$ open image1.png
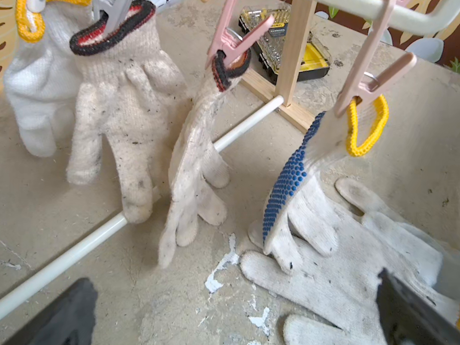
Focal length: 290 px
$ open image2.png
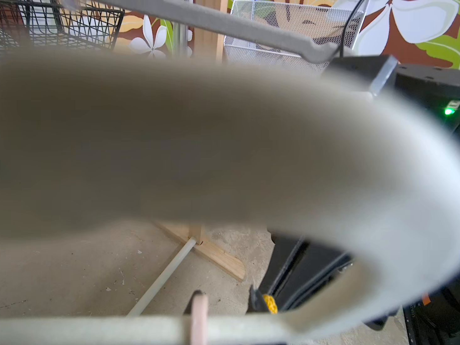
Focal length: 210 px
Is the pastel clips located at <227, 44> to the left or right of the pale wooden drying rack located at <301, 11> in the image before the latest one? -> left
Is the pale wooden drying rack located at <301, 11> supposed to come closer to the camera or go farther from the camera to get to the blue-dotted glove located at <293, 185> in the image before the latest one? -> closer
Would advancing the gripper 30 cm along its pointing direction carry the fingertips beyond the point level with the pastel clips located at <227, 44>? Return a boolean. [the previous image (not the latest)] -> true
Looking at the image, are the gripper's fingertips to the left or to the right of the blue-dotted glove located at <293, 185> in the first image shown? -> left
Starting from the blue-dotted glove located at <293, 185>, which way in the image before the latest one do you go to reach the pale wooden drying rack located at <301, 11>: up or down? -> up
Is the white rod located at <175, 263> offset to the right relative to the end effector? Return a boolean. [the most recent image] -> false
